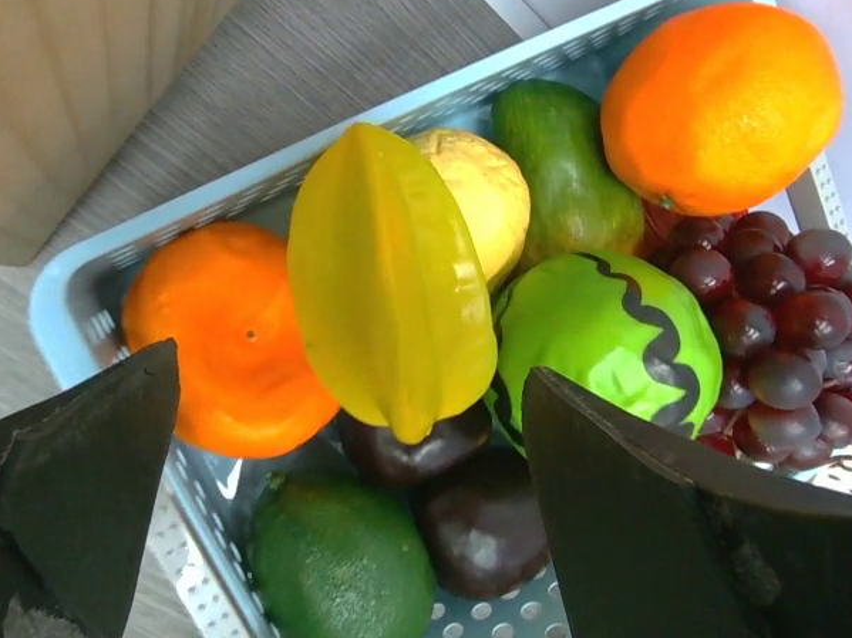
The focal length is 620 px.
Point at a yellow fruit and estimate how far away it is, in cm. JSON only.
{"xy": [478, 169], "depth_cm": 22.1}
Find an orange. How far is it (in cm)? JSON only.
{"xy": [721, 98], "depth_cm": 20.1}
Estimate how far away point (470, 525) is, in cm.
24.1
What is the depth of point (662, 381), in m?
0.191
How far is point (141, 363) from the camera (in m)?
0.132
